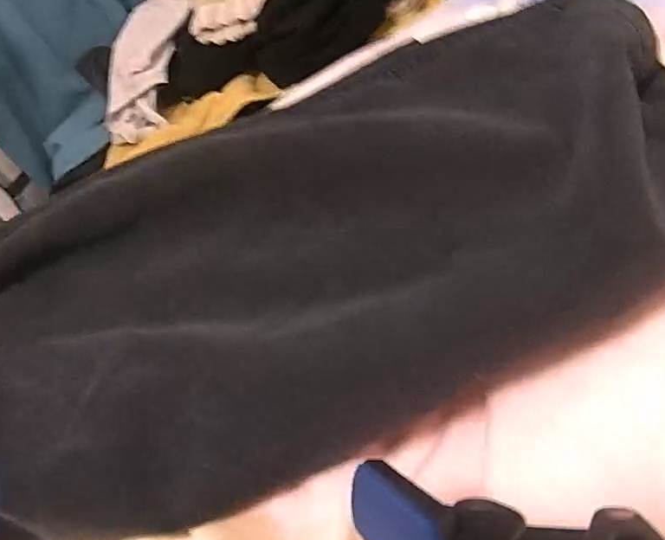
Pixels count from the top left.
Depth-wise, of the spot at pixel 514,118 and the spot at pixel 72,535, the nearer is the spot at pixel 72,535.
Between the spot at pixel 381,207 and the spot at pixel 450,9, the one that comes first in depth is the spot at pixel 381,207.
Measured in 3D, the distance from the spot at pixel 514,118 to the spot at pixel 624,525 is 249 mm.
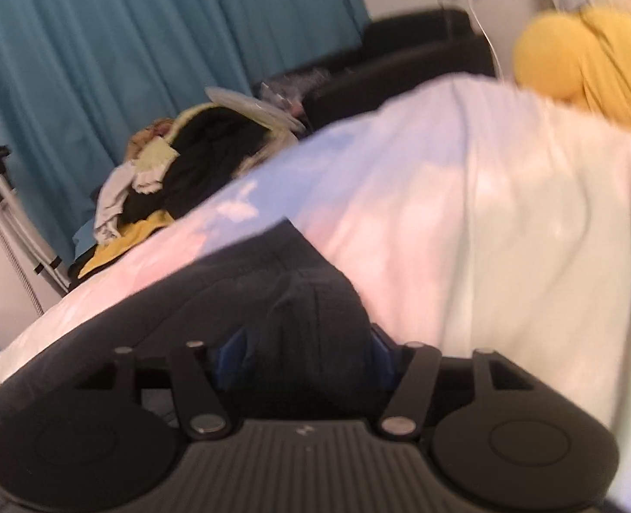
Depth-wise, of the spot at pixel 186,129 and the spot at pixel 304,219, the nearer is the spot at pixel 304,219.
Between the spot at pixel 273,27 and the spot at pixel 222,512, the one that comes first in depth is the spot at pixel 222,512.
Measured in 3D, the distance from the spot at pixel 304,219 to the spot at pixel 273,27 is 1272 mm.
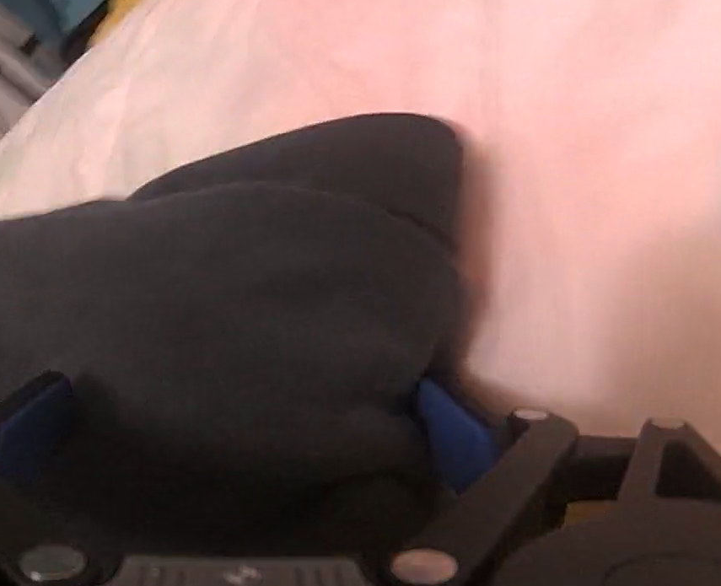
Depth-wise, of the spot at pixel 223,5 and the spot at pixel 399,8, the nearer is the spot at pixel 399,8.
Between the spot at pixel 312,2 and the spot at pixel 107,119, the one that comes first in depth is the spot at pixel 312,2.
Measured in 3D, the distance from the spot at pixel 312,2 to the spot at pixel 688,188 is 196 mm.
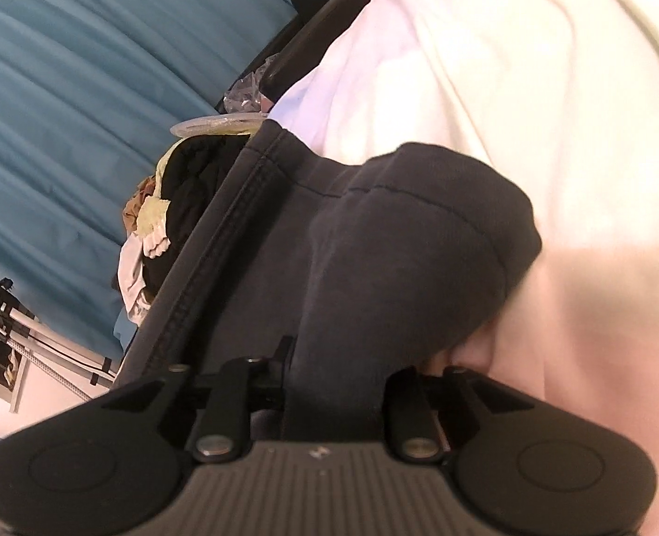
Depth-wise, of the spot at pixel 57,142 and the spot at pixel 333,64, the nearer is the spot at pixel 333,64.
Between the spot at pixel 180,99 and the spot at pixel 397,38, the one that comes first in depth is the spot at pixel 397,38.
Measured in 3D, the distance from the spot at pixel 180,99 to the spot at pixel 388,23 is 1125 mm.
